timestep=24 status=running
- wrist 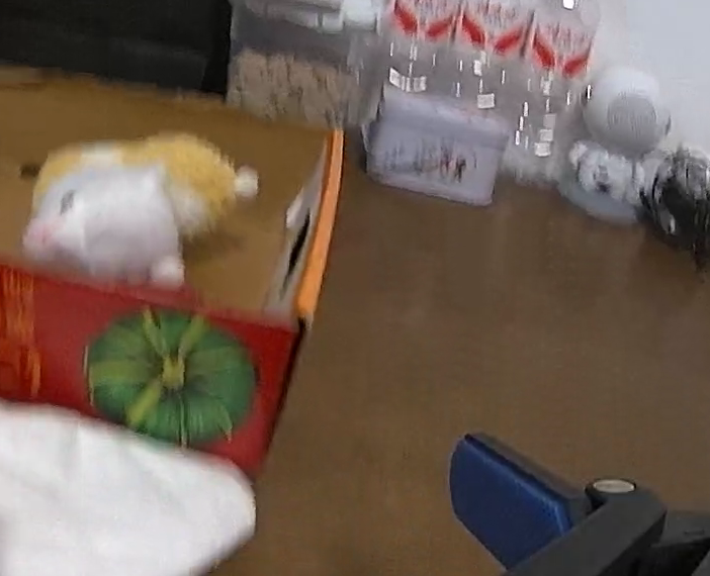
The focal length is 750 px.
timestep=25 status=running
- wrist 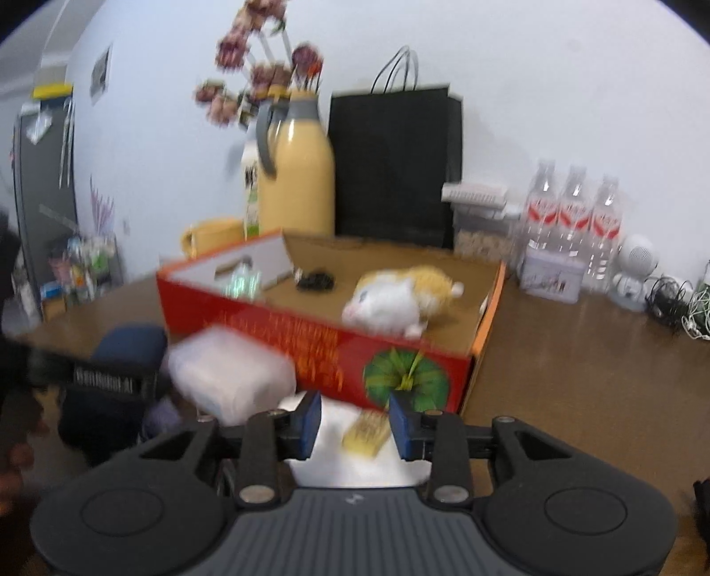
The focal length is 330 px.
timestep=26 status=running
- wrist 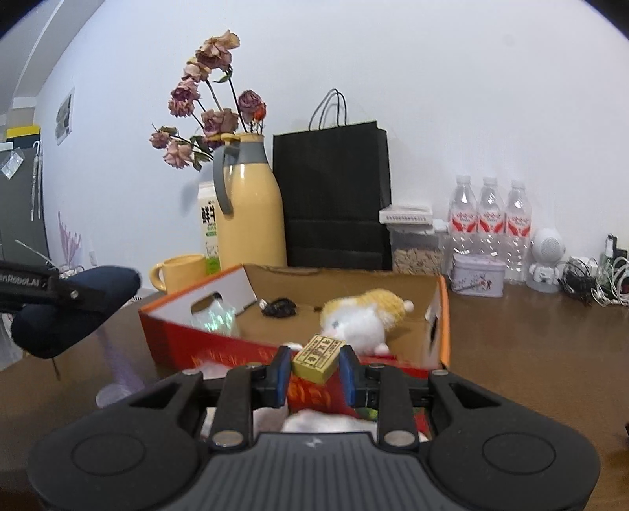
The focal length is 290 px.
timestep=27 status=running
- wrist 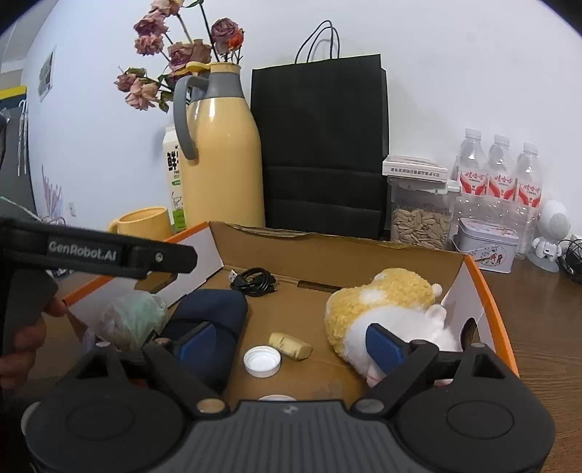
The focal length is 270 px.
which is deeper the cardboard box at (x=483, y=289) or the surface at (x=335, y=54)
surface at (x=335, y=54)

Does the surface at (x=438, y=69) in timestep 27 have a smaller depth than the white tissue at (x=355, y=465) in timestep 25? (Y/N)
N.

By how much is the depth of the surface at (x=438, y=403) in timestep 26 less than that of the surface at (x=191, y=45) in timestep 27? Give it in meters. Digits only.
0.261

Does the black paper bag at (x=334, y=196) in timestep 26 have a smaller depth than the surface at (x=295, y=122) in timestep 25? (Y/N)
N.

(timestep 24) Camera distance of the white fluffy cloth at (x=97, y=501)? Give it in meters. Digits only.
0.215

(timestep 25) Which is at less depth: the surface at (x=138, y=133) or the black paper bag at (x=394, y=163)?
black paper bag at (x=394, y=163)

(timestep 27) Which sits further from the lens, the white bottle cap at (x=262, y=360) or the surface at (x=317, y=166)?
surface at (x=317, y=166)

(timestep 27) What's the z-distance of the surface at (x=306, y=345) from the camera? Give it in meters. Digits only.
0.222

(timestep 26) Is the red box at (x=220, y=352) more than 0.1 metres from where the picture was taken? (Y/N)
Y.

